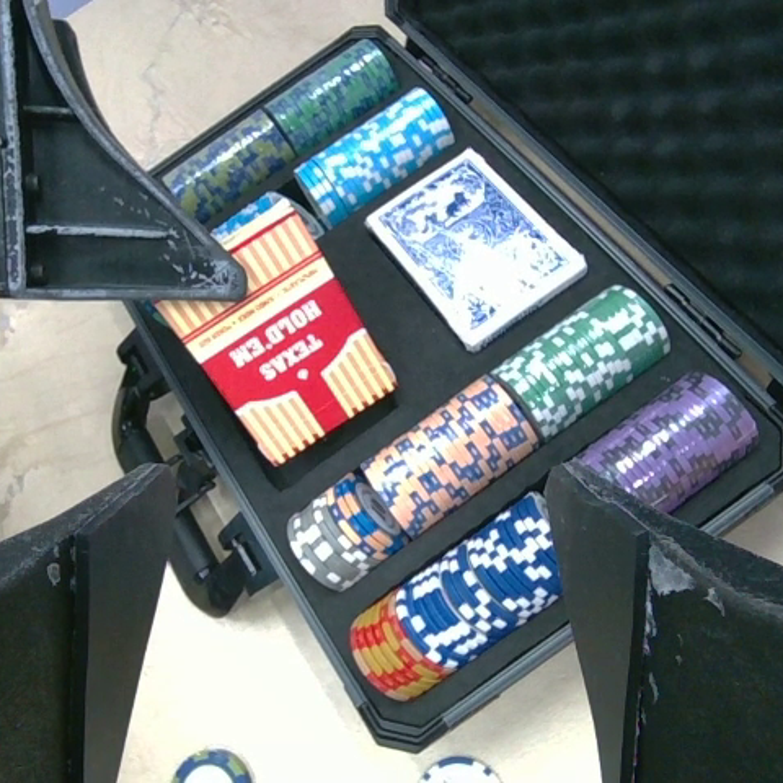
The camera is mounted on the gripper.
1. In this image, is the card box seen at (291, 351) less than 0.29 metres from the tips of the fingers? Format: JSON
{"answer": true}
